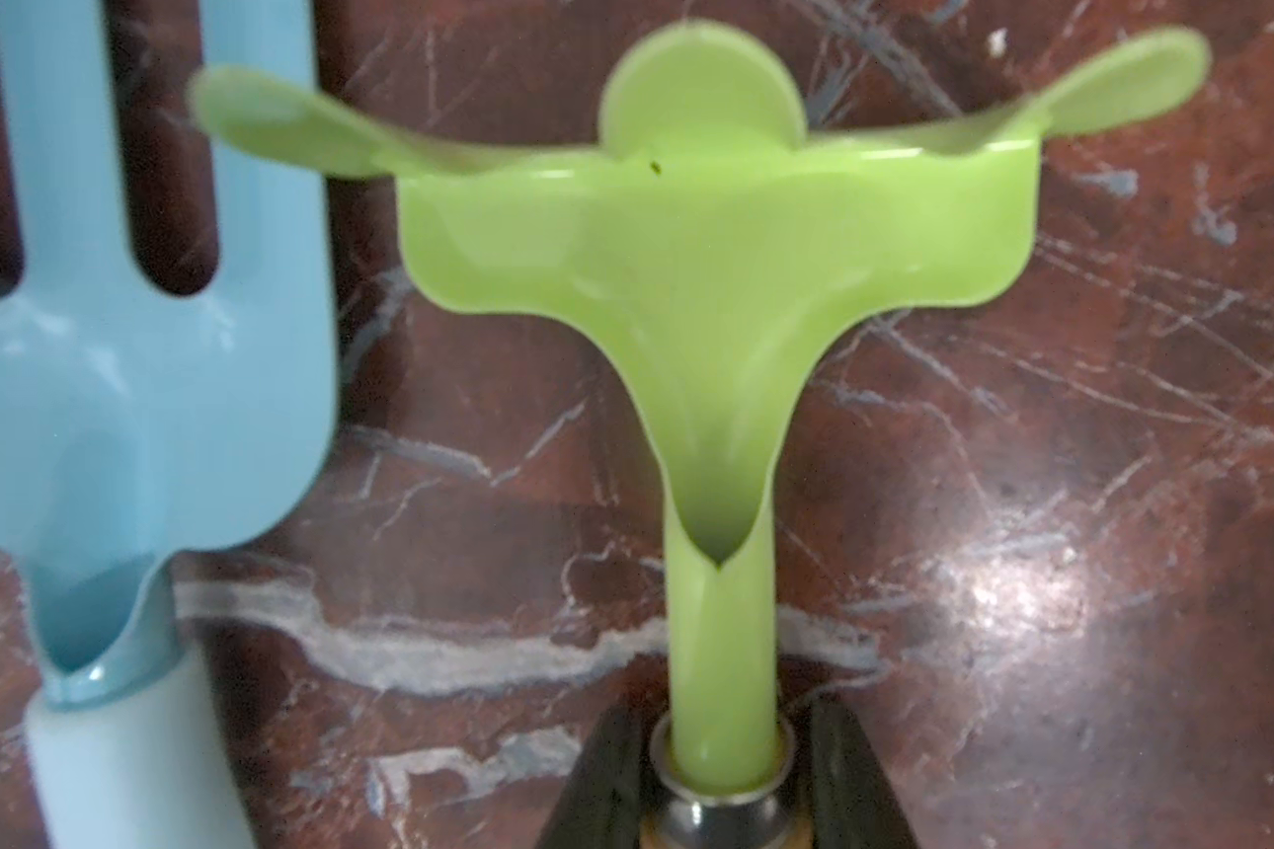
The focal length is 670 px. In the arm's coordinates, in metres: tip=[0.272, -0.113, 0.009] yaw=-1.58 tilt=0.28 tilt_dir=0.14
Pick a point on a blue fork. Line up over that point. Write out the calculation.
Blue fork: pixel (72, 289)
Spot straight below the gripper: (730, 740)
Offset right in the image ≈ -0.081 m
Offset up in the image ≈ 0.061 m
Image right, in the arm's axes = (cos(yaw), sin(yaw)) = (cos(-1.58), sin(-1.58)) = (-0.009, -1.000)
Image up, in the arm's axes = (-sin(yaw), cos(yaw)) = (1.000, -0.009)
Move = offset right × image right + offset up × image up = -0.081 × (-0.009, -1.000) + 0.061 × (1.000, -0.009) = (0.062, 0.080) m
Target = tip + move = (0.272, -0.113) + (0.062, 0.080) = (0.334, -0.033) m
Distance to move = √(0.062² + 0.080²) = 0.101 m
Lined up before moving (within 0.02 m)? 0.101 ≥ 0.02, so no
